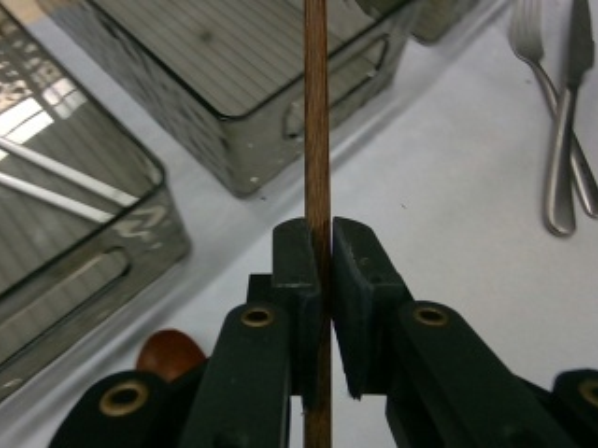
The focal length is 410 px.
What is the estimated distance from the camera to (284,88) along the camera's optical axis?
191 mm

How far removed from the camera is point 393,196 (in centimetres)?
25.7

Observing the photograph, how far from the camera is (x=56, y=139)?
0.856ft

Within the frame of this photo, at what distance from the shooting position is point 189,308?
220 millimetres

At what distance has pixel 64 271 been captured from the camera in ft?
0.510

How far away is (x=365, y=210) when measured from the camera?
25.2 cm

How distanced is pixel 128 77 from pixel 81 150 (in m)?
0.056

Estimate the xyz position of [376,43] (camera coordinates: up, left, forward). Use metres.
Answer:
(0.104, -0.044, 0.234)

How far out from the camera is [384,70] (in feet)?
0.864

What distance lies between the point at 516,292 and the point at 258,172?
16.2 cm

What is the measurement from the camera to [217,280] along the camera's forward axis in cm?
22.8

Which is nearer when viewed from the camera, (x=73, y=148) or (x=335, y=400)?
(x=335, y=400)

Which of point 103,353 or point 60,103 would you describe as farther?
point 60,103

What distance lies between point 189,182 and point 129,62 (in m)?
0.077

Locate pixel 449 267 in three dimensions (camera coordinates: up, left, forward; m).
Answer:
(-0.026, -0.087, 0.238)

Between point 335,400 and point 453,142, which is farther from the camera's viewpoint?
point 453,142

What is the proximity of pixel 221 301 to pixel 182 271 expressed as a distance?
2.9cm

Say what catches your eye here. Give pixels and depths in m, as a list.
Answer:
- chopstick (316, 140): 0.096 m
